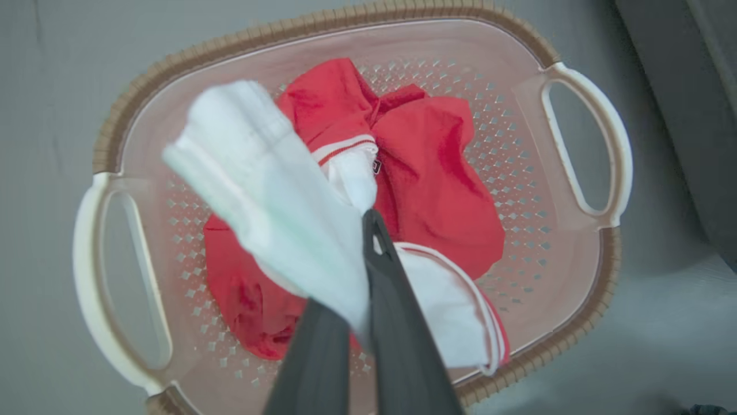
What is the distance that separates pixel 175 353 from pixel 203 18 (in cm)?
34.3

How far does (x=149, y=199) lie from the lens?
0.182 m

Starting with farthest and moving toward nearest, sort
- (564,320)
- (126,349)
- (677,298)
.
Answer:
(677,298)
(564,320)
(126,349)

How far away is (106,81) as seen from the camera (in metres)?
0.296

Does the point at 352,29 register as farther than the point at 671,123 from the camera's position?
No

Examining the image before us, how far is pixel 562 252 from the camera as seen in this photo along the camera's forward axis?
7.87 inches

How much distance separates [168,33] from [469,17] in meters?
0.324

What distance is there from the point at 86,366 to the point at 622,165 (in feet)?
1.578

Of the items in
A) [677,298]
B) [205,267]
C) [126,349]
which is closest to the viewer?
[126,349]

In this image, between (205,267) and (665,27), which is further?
(665,27)

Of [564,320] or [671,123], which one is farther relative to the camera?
[671,123]

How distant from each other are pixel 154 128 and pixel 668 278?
57.7cm

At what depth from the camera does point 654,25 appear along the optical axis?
0.966ft

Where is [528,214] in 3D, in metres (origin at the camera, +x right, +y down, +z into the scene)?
(0.133, 0.014, 0.231)

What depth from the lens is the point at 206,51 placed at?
0.515ft

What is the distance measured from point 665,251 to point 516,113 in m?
0.341

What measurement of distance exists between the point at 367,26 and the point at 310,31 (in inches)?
1.47

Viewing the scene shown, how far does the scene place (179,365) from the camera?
0.539ft

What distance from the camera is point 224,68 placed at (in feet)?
0.556

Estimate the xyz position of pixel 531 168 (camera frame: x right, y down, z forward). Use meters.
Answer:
(0.129, -0.024, 0.218)

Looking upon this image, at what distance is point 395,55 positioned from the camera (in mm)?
214

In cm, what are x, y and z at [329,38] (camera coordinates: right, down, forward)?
(-2.4, -10.3, 18.0)

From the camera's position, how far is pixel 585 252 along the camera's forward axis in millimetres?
184
